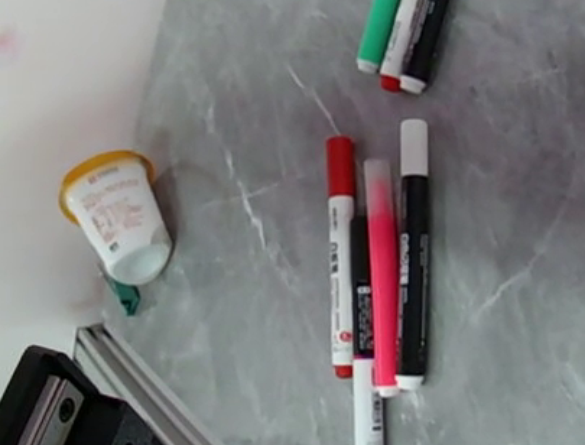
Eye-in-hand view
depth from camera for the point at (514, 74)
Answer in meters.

0.29 m

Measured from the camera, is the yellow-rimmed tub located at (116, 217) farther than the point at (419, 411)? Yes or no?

yes

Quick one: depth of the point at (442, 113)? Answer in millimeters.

328 mm

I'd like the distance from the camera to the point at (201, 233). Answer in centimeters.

52 cm

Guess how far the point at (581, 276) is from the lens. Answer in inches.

10 in

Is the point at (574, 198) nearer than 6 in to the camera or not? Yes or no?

no

